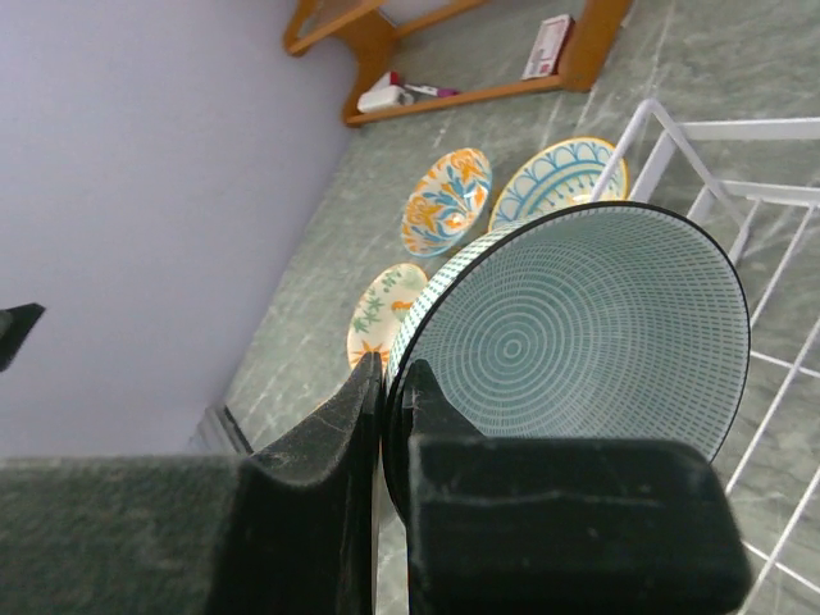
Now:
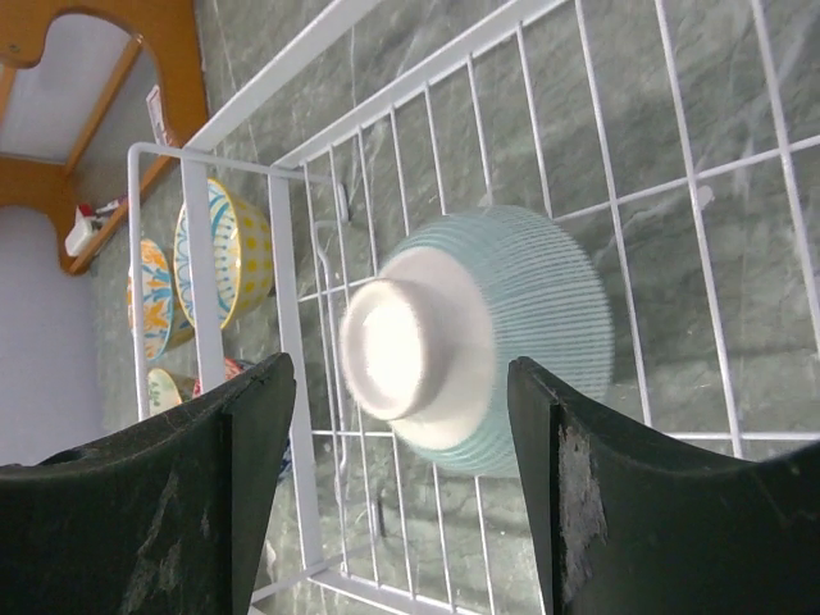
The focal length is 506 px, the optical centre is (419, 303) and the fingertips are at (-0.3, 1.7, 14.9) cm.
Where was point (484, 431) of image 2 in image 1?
out of view
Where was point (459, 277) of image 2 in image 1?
out of view
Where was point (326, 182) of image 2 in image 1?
[736, 218]
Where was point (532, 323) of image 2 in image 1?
out of view
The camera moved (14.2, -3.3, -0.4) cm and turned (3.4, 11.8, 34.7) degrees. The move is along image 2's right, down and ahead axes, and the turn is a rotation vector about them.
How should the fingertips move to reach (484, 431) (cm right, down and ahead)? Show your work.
Same point in image 1: out of view, so can't triangulate
Depth by eye ≈ 17.2 cm
Right of the camera = (x − centre x) × depth ÷ focal length = (484 − 419) × 17.2 ÷ 506 = 2.2 cm
Down from the camera = (y − centre y) × depth ÷ focal length = (431 − 303) × 17.2 ÷ 506 = 4.4 cm
From the fingertips = (right, down, depth) − fingertips = (2.2, 4.4, 17.2) − (-0.3, 1.7, 14.9) = (2.5, 2.7, 2.3) cm
Between the fingers? no
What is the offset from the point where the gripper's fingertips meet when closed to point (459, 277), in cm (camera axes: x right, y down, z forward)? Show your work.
Same point in image 1: out of view, so can't triangulate
Depth by eye ≈ 17.3 cm
Right of the camera = (x − centre x) × depth ÷ focal length = (459 − 419) × 17.3 ÷ 506 = 1.4 cm
Down from the camera = (y − centre y) × depth ÷ focal length = (277 − 303) × 17.3 ÷ 506 = -0.9 cm
From the fingertips = (right, down, depth) − fingertips = (1.4, -0.9, 17.3) − (-0.3, 1.7, 14.9) = (1.7, -2.6, 2.4) cm
Between the fingers? no
